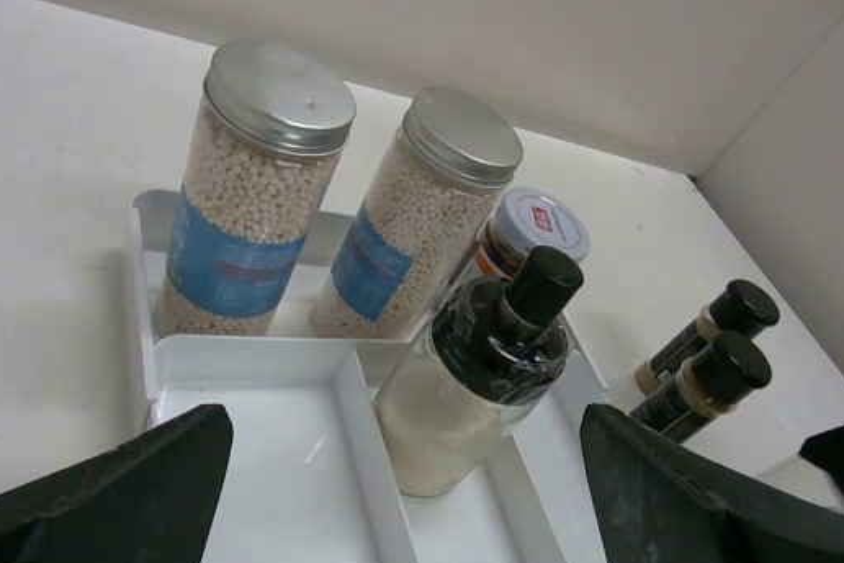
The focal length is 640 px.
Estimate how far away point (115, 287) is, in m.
0.338
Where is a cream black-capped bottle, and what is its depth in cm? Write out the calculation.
Position in the image: (746, 310)
Edge pixels: (634, 375), (768, 293)
Size in pixels = √((768 - 634)² + (375 - 293)²) = 157 px
True size ≈ 11.1 cm
Distance from the camera = focal length × true size / size in pixels = 640 × 11.1 / 157 = 45.2 cm
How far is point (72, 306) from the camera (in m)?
0.320
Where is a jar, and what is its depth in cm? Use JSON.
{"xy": [277, 113], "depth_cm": 23.3}
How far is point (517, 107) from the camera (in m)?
0.714
